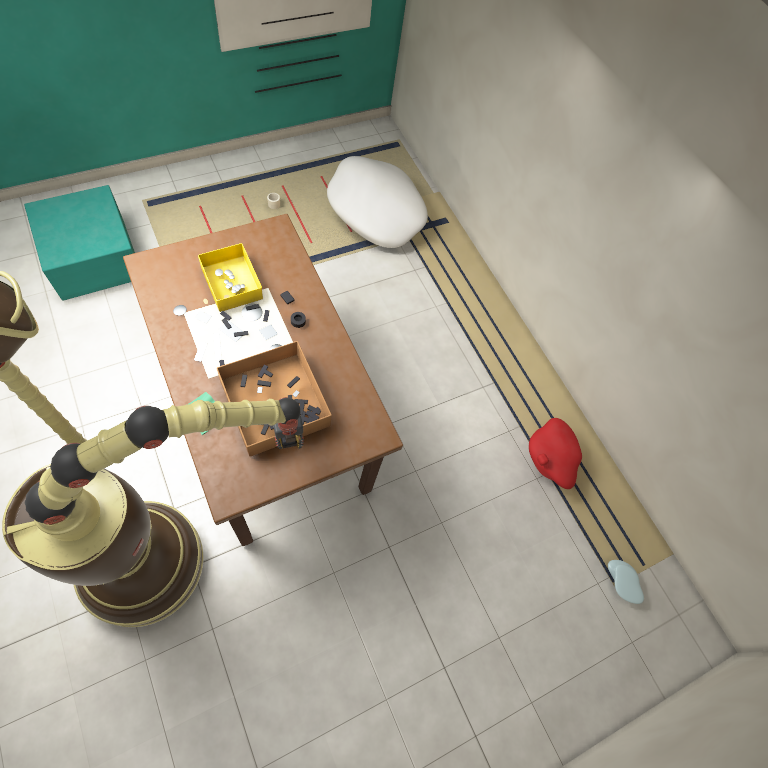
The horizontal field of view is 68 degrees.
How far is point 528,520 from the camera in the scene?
9.848ft

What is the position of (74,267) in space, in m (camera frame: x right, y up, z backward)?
(-1.671, 0.629, -3.075)

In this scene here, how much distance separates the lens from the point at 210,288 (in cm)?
246.4

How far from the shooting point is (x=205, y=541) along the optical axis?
2.762 meters

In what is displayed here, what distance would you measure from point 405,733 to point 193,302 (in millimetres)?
2104

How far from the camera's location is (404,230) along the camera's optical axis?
3.562 m

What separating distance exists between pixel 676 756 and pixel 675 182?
2160 mm

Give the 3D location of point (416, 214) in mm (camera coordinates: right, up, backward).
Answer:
(203, 1061, -3567)

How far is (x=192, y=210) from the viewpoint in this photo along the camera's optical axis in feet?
11.971

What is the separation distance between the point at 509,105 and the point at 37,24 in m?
2.395

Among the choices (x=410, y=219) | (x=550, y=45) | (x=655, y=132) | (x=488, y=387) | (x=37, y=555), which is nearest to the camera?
(x=37, y=555)

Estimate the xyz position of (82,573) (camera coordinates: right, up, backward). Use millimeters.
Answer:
(-940, -591, -1776)

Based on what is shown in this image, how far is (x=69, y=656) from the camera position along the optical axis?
8.145 feet

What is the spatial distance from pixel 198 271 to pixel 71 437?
1.093 meters

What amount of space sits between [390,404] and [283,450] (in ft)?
3.534

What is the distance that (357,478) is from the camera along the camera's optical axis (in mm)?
2993

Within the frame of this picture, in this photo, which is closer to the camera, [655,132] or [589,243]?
[655,132]

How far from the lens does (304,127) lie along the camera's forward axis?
4.027 m

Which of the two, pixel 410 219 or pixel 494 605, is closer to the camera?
pixel 494 605

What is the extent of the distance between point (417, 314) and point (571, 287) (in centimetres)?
92.3

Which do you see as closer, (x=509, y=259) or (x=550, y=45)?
(x=550, y=45)

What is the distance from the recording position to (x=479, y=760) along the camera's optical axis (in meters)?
2.491

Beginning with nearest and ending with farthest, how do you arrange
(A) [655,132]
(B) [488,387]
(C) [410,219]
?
(A) [655,132], (B) [488,387], (C) [410,219]
